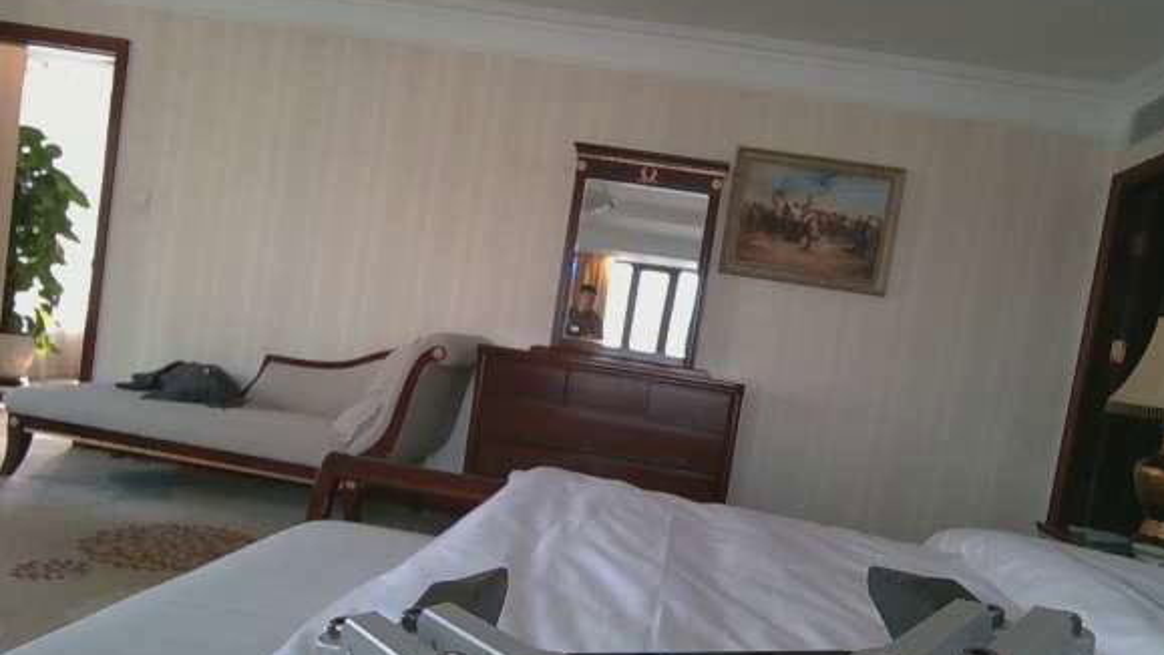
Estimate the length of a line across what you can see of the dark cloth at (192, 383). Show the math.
Actual span: about 48.3 cm
Edge pixels: (130, 376), (240, 389)
Apparent span = sqrt((240 - 130)^2 + (389 - 376)^2) = 111 px
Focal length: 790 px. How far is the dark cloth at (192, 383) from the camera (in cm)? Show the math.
Depth = focal length * actual span / apparent span = 790 * 48.3 / 111 = 343.8 cm
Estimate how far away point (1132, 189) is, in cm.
339.4
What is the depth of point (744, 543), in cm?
148.8
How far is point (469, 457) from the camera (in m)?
3.39
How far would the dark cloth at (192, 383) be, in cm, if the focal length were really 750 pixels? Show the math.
Depth = focal length * actual span / apparent span = 750 * 48.3 / 111 = 326.4 cm
